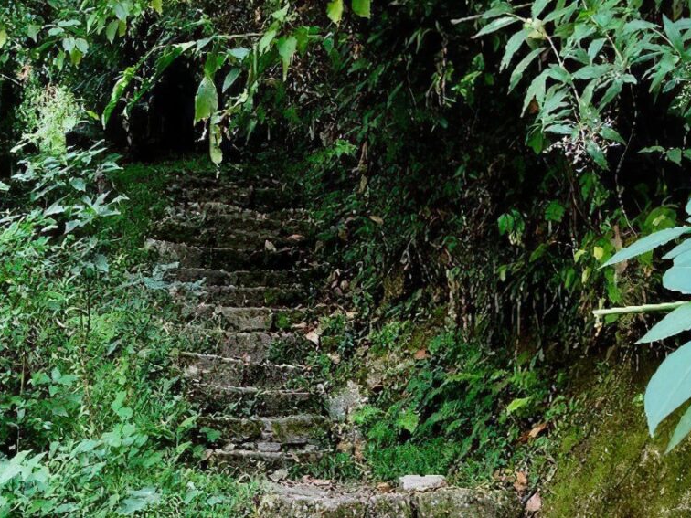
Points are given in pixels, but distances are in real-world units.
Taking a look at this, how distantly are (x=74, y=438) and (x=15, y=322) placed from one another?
23.9 inches

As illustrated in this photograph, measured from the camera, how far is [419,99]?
2.93m

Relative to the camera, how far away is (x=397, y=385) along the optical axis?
3.80 m

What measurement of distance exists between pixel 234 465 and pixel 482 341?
5.16ft

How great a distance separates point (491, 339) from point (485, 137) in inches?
43.1

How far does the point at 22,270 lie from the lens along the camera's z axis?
263 cm

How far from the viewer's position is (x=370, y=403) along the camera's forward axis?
3.83 metres

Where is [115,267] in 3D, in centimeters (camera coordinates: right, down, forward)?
(-193, 7, 481)

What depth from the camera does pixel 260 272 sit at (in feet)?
16.7

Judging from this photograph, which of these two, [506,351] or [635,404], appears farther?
[506,351]

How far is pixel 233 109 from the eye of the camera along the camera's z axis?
1922 mm

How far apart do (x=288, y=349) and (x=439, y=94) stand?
2.40 metres

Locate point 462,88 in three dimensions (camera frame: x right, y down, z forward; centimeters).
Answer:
(50, -72, 244)

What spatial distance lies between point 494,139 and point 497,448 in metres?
1.53

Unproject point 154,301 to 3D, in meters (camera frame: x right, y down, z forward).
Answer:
(-1.46, 0.33, 4.40)

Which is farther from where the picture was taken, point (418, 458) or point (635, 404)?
point (418, 458)

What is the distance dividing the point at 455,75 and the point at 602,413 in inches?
64.0

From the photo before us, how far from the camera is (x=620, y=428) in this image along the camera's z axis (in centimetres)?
228

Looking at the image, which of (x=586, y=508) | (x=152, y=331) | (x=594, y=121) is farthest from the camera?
(x=152, y=331)

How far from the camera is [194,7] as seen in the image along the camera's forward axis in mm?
5591

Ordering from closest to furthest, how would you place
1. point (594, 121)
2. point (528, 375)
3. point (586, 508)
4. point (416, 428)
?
point (594, 121) < point (586, 508) < point (528, 375) < point (416, 428)

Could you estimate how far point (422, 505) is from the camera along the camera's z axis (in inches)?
101

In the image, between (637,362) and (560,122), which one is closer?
(560,122)
